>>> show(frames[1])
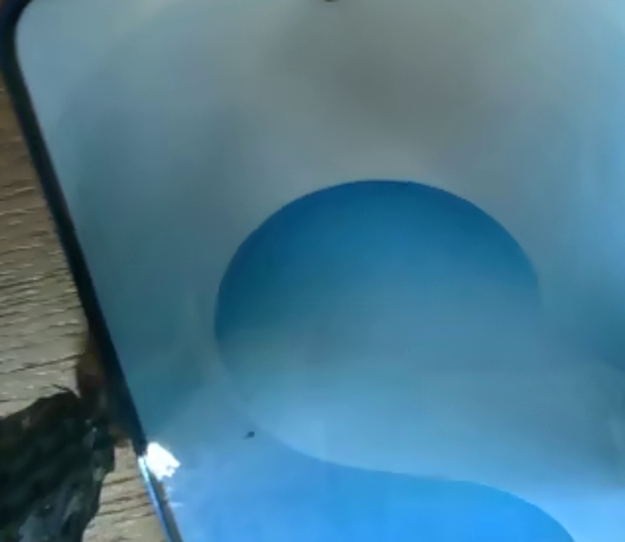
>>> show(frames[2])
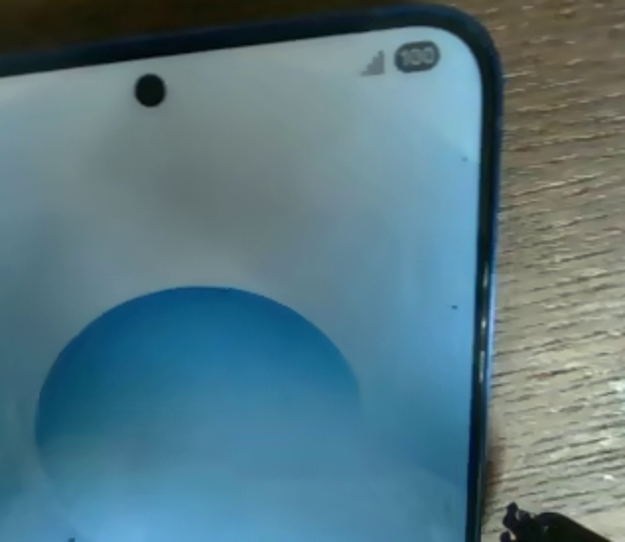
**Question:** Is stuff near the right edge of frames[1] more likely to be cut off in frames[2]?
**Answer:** No

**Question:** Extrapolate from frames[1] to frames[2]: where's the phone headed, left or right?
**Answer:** Left

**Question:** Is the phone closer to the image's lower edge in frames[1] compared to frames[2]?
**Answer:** No

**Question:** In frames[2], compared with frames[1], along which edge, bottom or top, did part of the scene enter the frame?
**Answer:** Top

